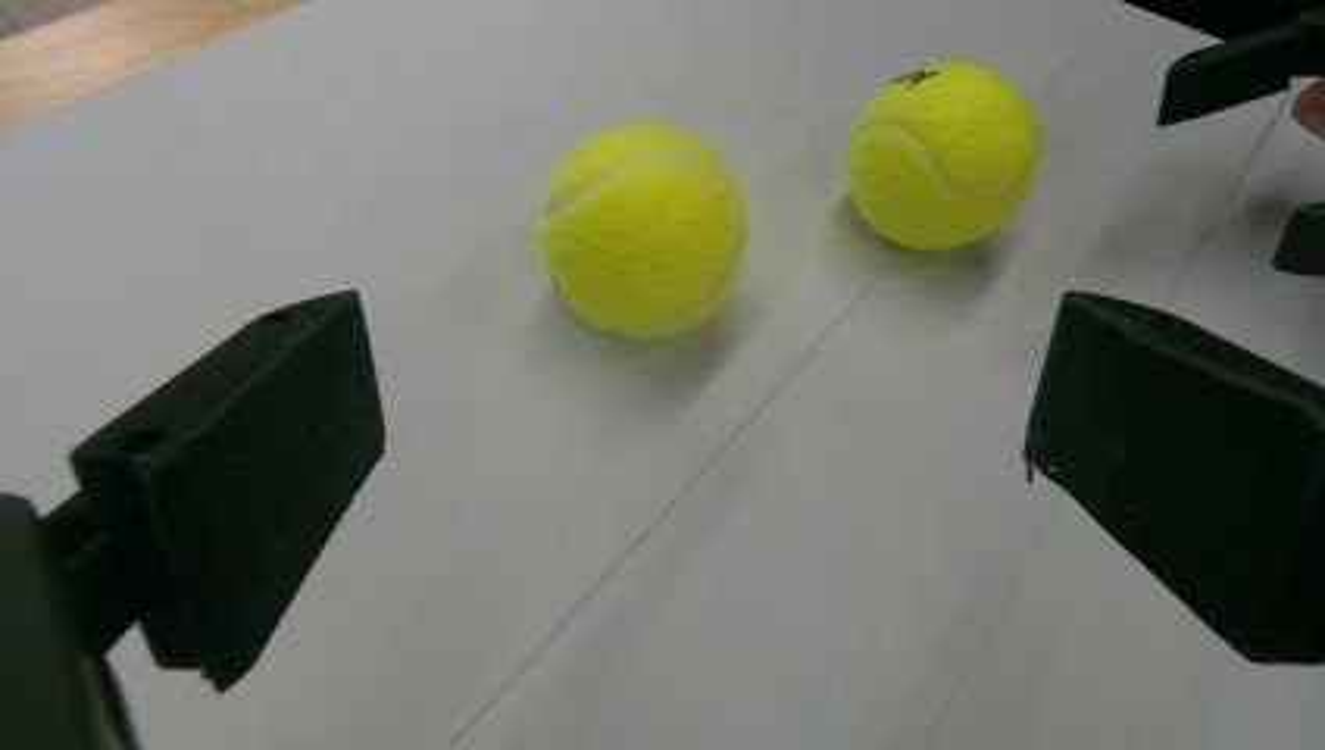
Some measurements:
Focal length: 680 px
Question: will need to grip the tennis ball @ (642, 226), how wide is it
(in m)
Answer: Somewhere near 0.061 m.

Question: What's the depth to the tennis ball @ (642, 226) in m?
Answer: About 0.189 m.

